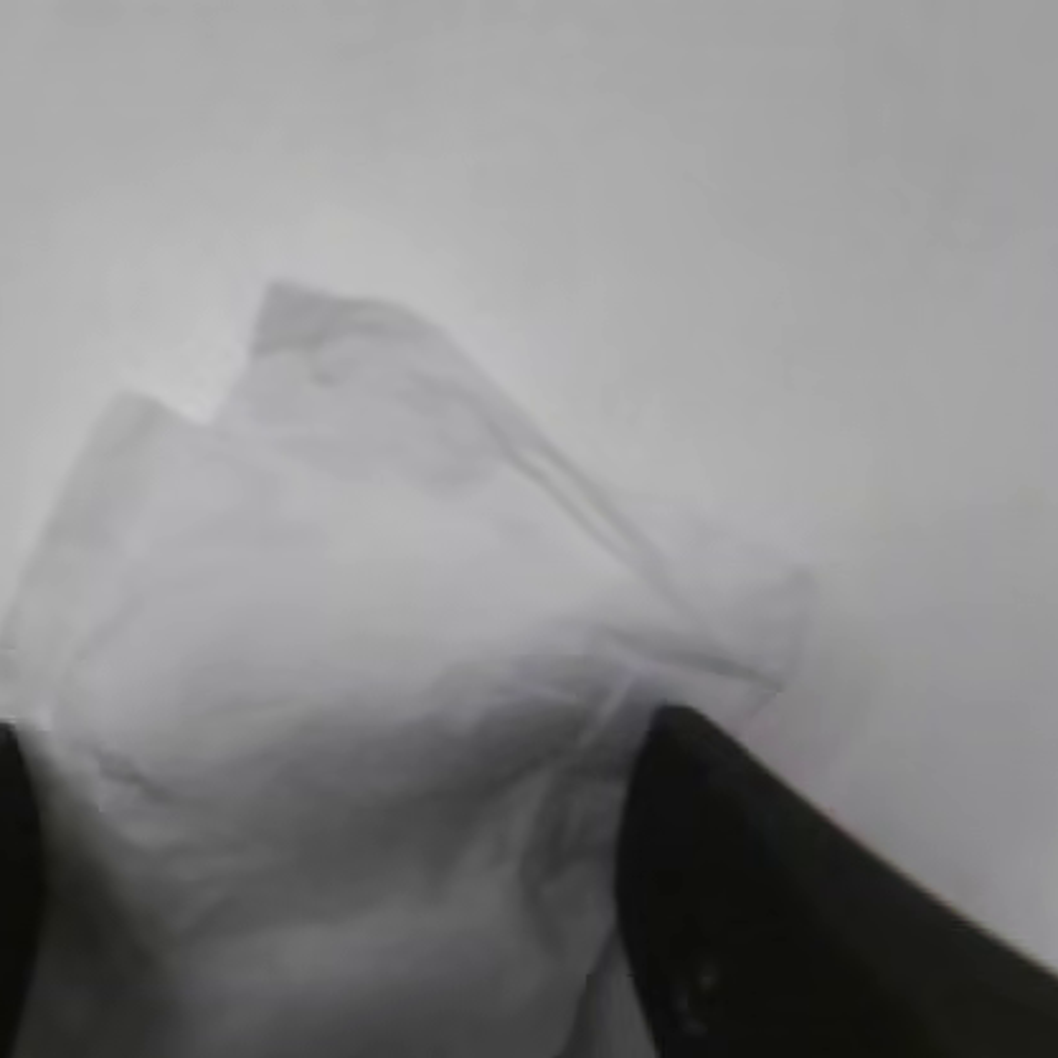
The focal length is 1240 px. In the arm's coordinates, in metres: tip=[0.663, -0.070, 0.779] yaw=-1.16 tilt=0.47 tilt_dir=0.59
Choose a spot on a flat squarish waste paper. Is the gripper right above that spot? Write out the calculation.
Flat squarish waste paper: pixel (343, 737)
Spot straight below the gripper: (335, 824)
Error right in the picture ≈ 0.002 m
Error up in the picture ≈ 0.009 m
Picture right, in the arm's axes = (cos(yaw), sin(yaw)) = (cos(-1.16), sin(-1.16)) = (0.399, -0.917)
Picture up, in the arm's axes = (-sin(yaw), cos(yaw)) = (0.917, 0.399)
Move = error right · picture right + error up · picture up = 0.002 · (0.399, -0.917) + 0.009 · (0.917, 0.399) = (0.009, 0.002) m
Goal = tip + move = (0.663, -0.070) + (0.009, 0.002) = (0.672, -0.068) m
Length of the move = √(0.009² + 0.002²) = 0.009 m
Lined up (within 0.02 m)? 0.009 < 0.02, so yes
